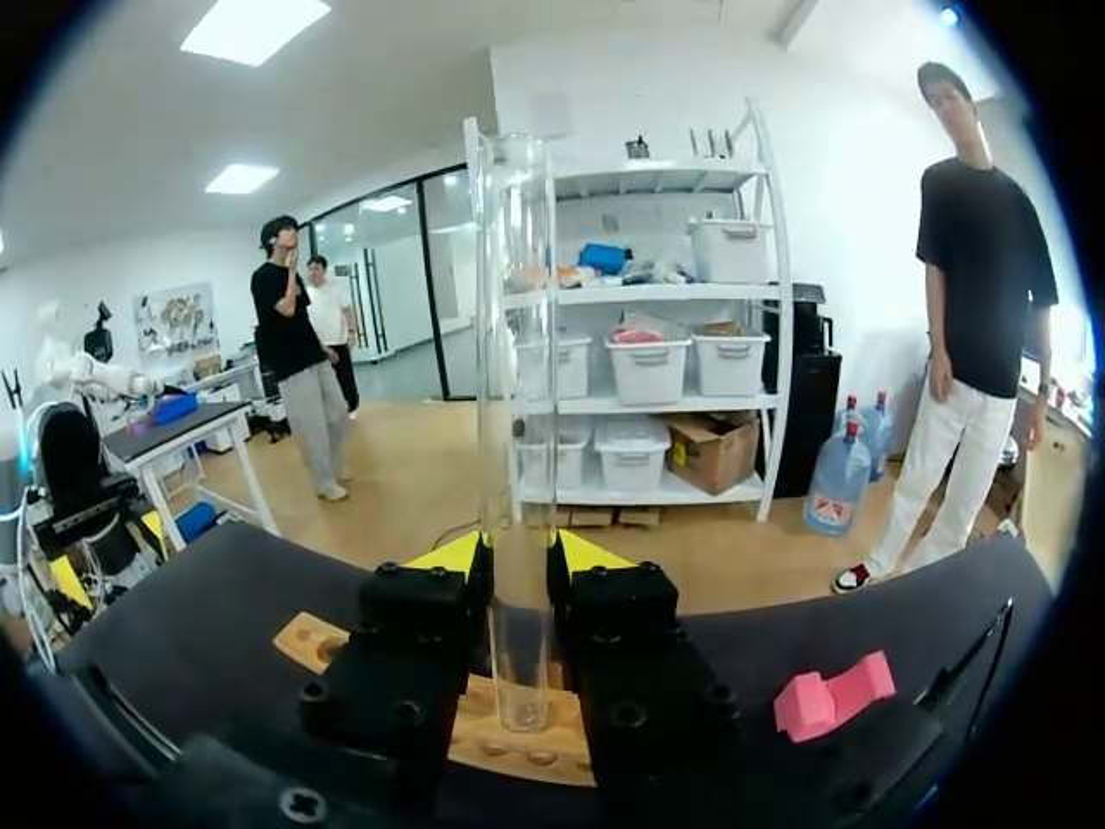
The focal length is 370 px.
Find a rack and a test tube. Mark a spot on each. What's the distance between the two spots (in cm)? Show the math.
Rack: at (643, 177), depth ≈ 120.4 cm
Test tube: at (511, 199), depth ≈ 9.1 cm
Gap across the image ≈ 95.4 cm
Depth gap = 120.4 - 9.1 = 111.3 cm
Distance = √(gap across the image² + depth gap²) = √(95.4² + 111.3²) = 146.6 cm
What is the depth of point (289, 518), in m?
1.71
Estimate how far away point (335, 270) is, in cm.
359.5
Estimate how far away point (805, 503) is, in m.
1.28
